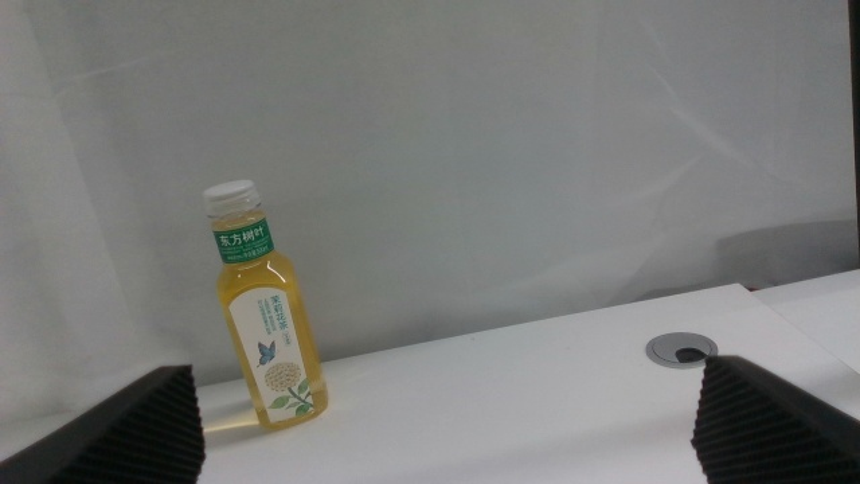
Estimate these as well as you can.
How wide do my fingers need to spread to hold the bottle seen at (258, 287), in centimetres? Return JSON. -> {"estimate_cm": 6.0}
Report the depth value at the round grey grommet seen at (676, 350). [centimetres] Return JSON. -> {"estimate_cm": 53.3}
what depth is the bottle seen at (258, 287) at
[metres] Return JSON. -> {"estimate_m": 0.484}
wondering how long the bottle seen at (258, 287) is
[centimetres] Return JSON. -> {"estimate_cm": 21.3}
